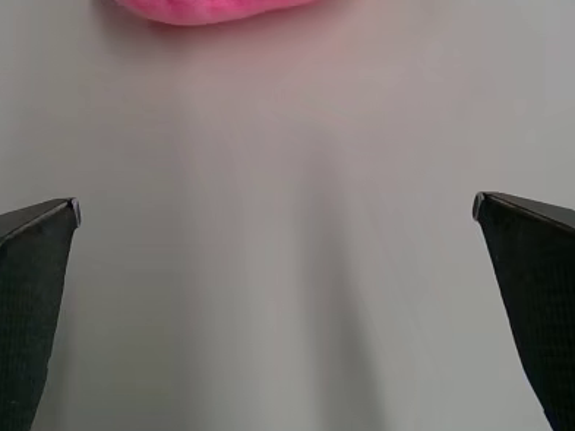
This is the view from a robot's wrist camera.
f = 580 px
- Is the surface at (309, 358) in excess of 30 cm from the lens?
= No
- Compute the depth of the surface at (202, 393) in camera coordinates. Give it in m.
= 0.146
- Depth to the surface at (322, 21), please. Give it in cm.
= 20.4
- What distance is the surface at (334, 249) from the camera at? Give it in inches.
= 6.6
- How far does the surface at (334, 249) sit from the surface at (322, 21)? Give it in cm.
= 8.8
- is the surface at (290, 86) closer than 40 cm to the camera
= Yes
